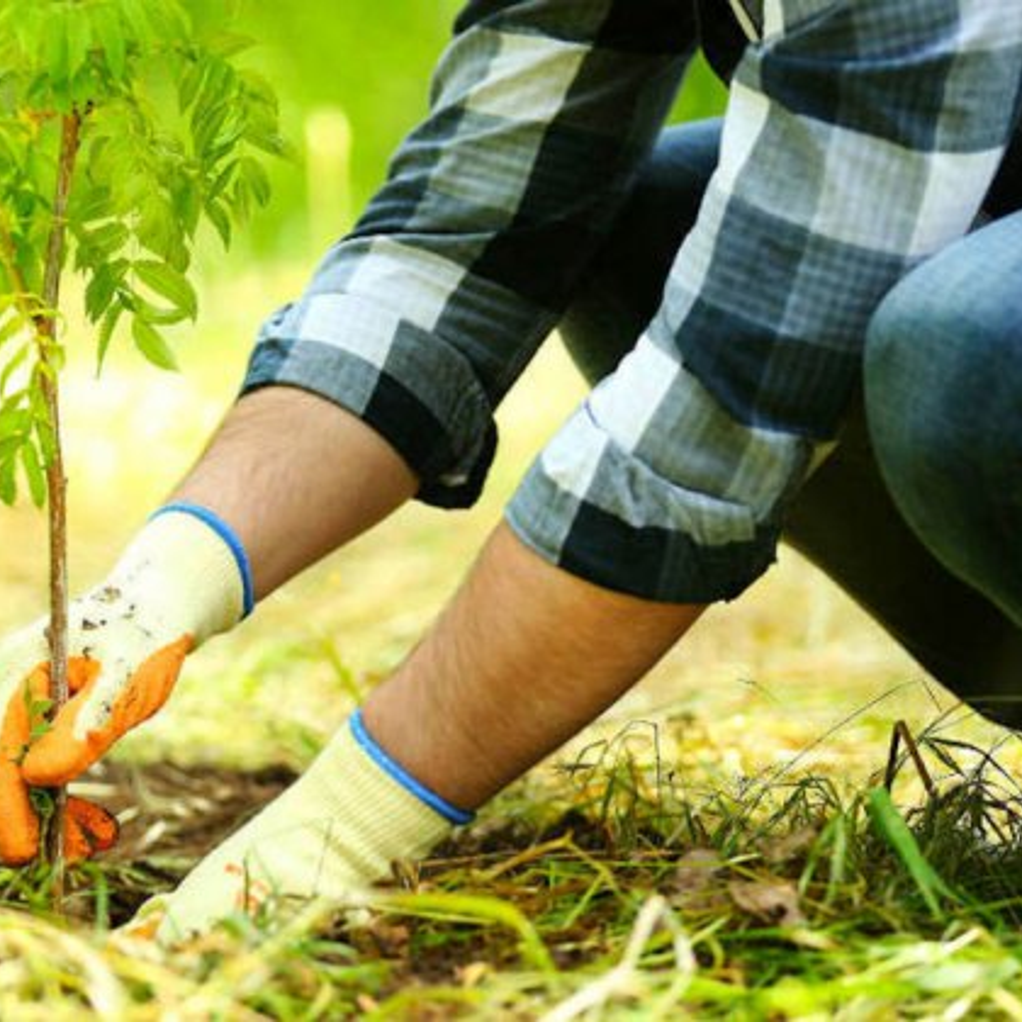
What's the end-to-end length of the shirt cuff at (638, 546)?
0.5 feet end to end.
